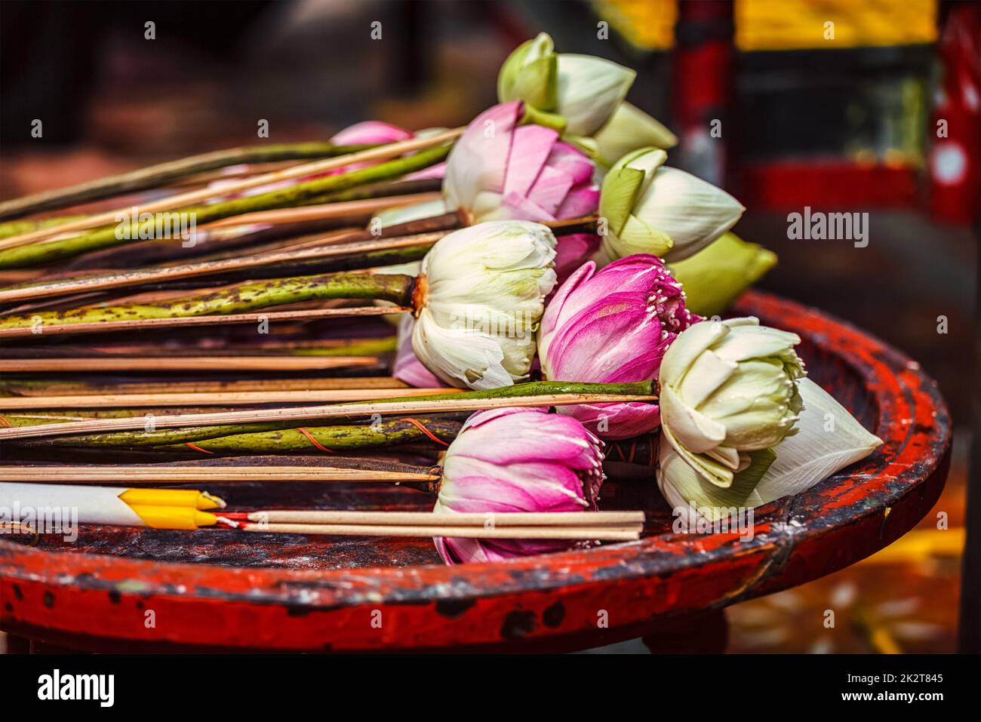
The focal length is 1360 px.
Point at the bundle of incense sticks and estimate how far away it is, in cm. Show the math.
Pixel: (447, 525)
Endpoints: (222, 516), (641, 528)
Span in pixels = √((641 - 222)² + (528 - 516)²) = 419 px
Real span ≈ 15.5 cm
Depth = focal length × real span / span in pixels = 1360 × 15.5 / 419 = 50.3 cm
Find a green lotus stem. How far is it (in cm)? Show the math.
Pixel: (327, 437)
Endpoints: (157, 450), (460, 425)
Span in pixels = √((460 - 157)² + (450 - 425)²) = 304 px
Real span ≈ 12.4 cm
Depth = focal length × real span / span in pixels = 1360 × 12.4 / 304 = 55.5 cm
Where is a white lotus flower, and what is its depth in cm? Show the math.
Pixel: (783, 465)
Endpoints: (669, 502), (863, 428)
Span in pixels = √((863 - 669)² + (502 - 428)²) = 208 px
Real span ≈ 8.3 cm
Depth = focal length × real span / span in pixels = 1360 × 8.3 / 208 = 54.3 cm
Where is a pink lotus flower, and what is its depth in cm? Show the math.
Pixel: (613, 336)
Endpoints: (589, 430), (633, 257)
Span in pixels = √((633 - 589)² + (430 - 257)²) = 179 px
Real span ≈ 7.0 cm
Depth = focal length × real span / span in pixels = 1360 × 7.0 / 179 = 53.2 cm
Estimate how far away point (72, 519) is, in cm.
54.9
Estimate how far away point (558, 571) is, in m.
0.476
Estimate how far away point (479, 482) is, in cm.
50.6
